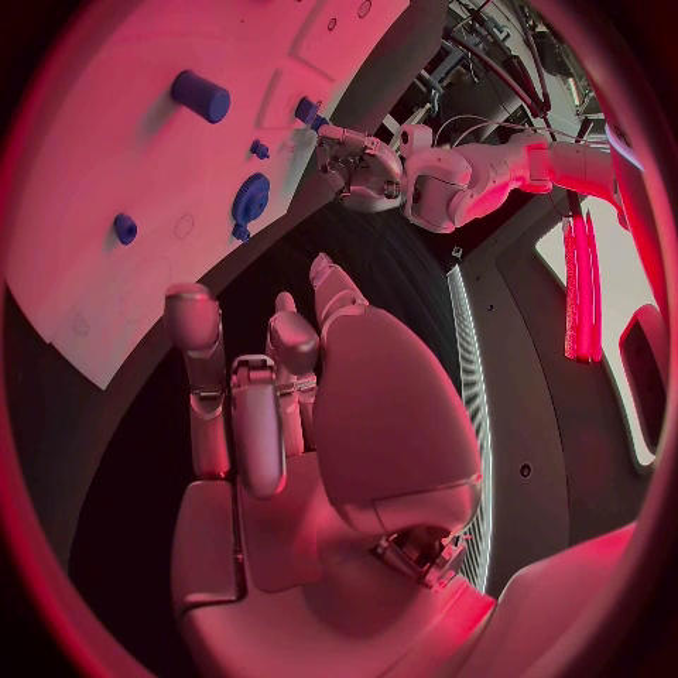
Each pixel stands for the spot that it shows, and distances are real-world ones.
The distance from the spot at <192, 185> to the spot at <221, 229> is 9 cm.
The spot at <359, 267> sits 104 cm from the camera.
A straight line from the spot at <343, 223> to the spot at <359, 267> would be 29 cm long.
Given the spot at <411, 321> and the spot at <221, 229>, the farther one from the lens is the spot at <411, 321>.
